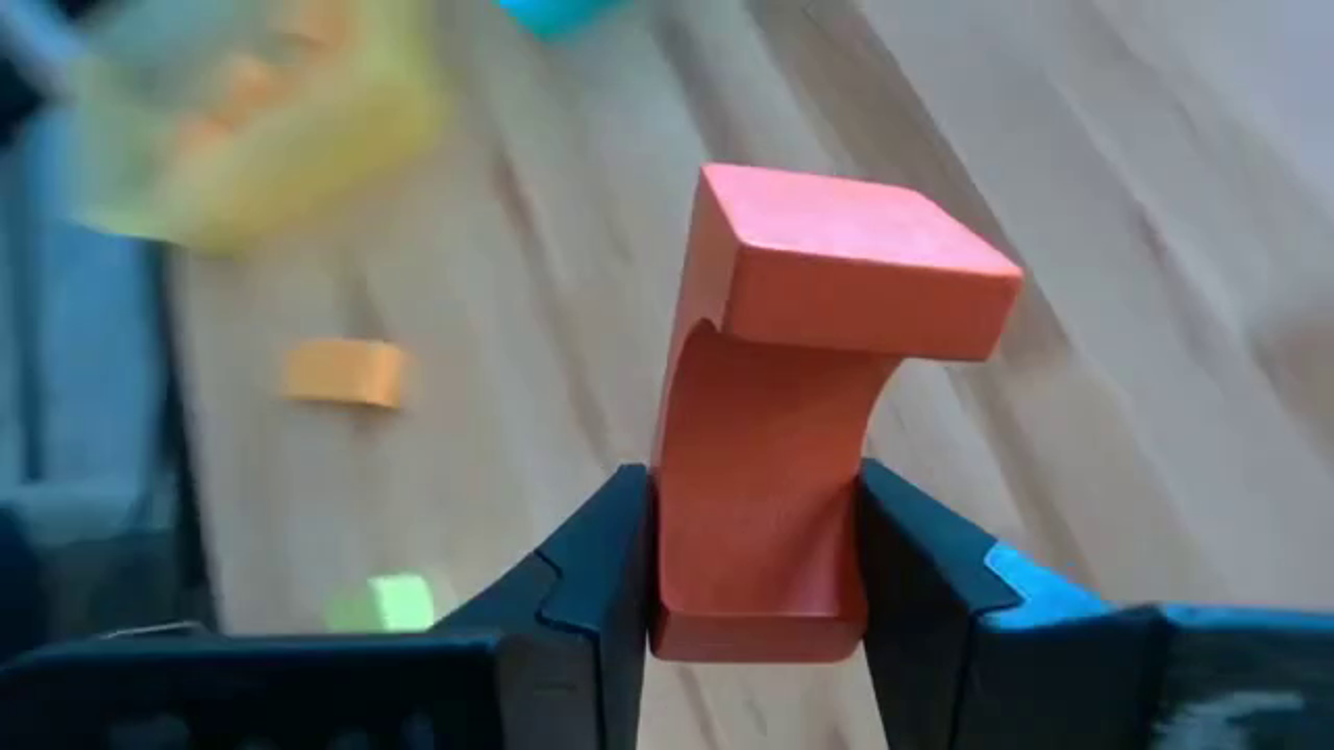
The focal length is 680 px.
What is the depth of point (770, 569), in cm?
8.9
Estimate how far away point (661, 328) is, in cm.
29.5
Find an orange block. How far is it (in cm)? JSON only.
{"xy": [344, 371], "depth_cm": 32.8}
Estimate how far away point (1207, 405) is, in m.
0.225
